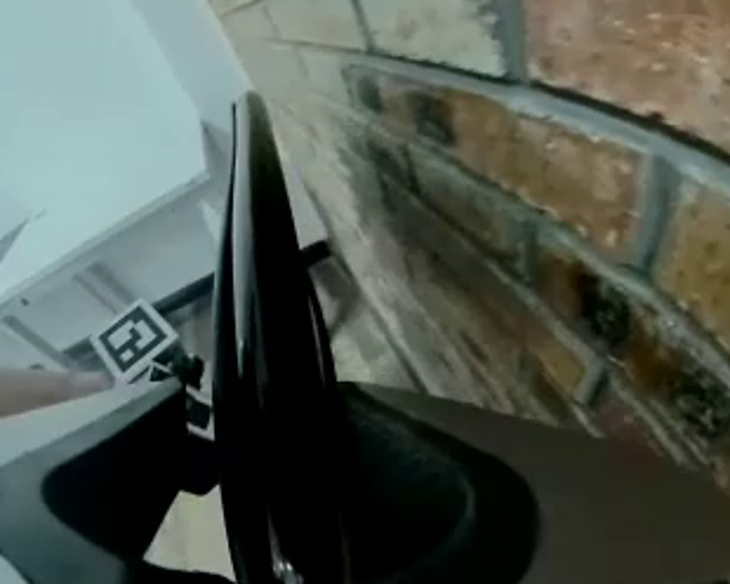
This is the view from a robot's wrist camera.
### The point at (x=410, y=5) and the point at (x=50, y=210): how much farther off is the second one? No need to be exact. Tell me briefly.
Close to 74 cm.

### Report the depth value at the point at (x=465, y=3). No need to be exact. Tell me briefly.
Roughly 11 cm from the viewpoint.

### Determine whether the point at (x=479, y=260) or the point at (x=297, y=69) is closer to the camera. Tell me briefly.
I'd say the point at (x=479, y=260).

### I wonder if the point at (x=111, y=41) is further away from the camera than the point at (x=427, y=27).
yes

